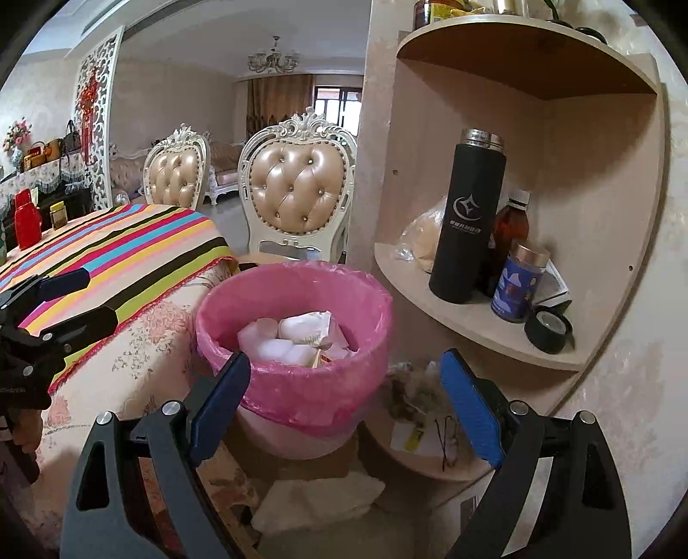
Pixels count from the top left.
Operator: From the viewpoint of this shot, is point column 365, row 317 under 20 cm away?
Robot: No
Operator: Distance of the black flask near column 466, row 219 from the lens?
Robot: 27.0 cm
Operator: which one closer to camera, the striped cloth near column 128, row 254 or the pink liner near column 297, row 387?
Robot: The pink liner
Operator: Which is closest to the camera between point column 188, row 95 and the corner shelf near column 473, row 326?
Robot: The corner shelf near column 473, row 326
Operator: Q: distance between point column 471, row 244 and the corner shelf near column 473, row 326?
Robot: 9.6 cm
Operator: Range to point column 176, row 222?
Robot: 60.8 cm
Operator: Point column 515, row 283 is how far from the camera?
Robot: 27.1 cm
